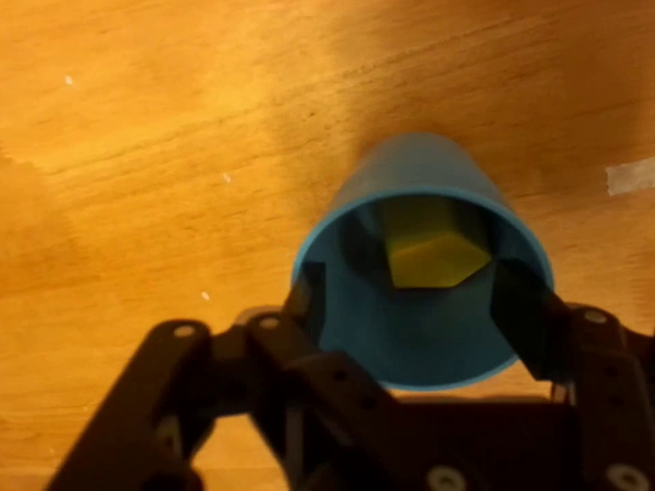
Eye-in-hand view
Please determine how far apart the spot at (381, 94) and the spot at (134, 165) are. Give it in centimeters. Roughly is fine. ~14 centimeters
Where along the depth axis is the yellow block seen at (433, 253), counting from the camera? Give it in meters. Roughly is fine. ~0.20 meters
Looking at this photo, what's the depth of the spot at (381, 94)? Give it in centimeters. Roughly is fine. ~23 centimeters
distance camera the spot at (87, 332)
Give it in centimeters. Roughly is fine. ~33 centimeters
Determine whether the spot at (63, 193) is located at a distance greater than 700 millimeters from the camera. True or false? false
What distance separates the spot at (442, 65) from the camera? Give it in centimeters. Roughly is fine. ~22 centimeters
